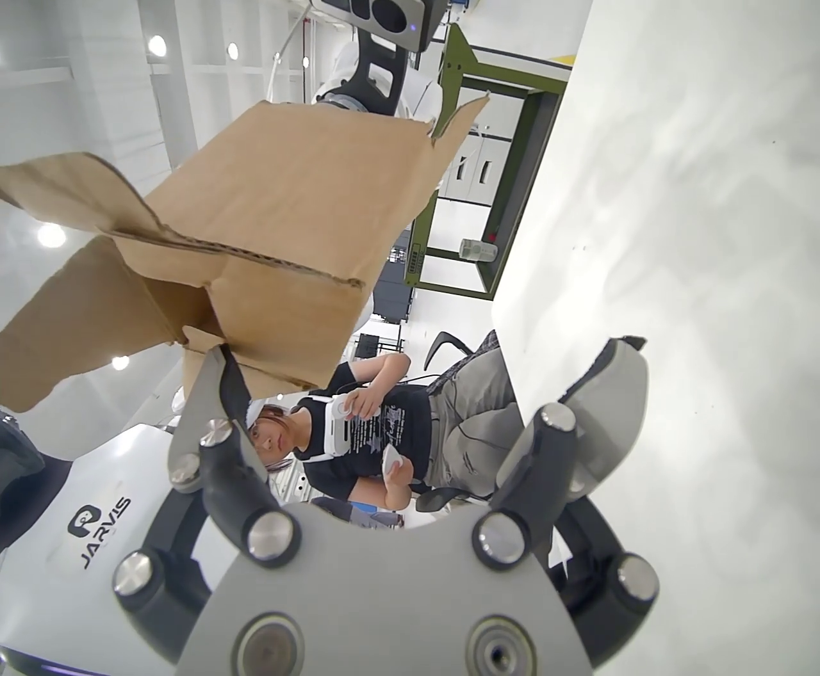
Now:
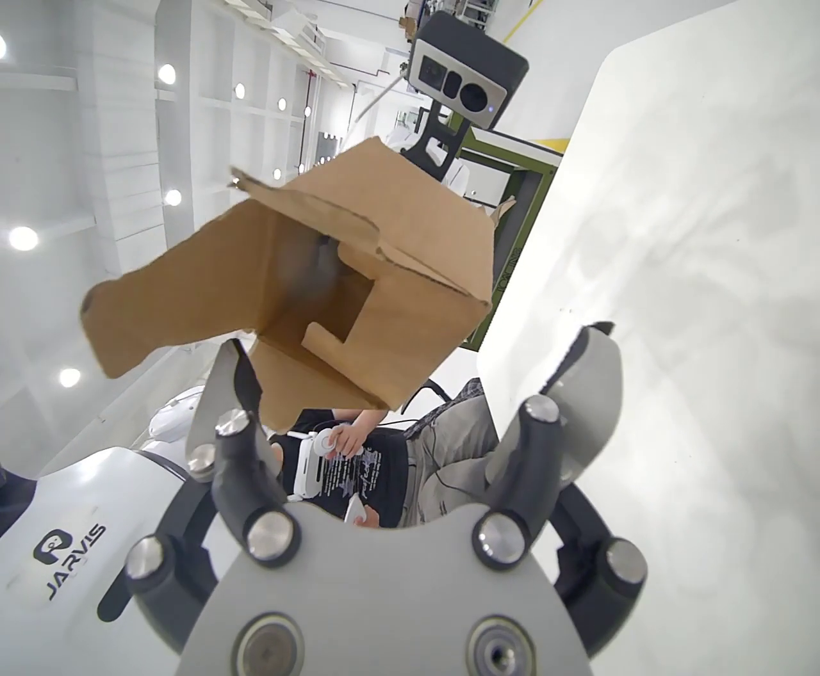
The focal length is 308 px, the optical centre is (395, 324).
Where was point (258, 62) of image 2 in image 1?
[247, 16]
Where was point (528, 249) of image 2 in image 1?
[538, 183]
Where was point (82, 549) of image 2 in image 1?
[110, 521]
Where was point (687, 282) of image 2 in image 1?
[716, 200]
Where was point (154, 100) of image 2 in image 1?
[149, 76]
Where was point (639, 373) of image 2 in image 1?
[659, 315]
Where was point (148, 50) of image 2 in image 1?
[136, 25]
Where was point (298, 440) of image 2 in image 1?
[323, 404]
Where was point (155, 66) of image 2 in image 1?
[145, 40]
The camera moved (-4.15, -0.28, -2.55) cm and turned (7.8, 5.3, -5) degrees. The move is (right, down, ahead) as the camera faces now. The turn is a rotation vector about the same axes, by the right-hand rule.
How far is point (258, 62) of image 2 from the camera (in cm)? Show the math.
In image 1: (247, 16)
Lens distortion: too large to triangulate
Depth by eye ≈ 479.6 cm
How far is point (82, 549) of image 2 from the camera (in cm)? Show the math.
In image 1: (110, 521)
Lens distortion: too large to triangulate
Depth by eye ≈ 27.2 cm
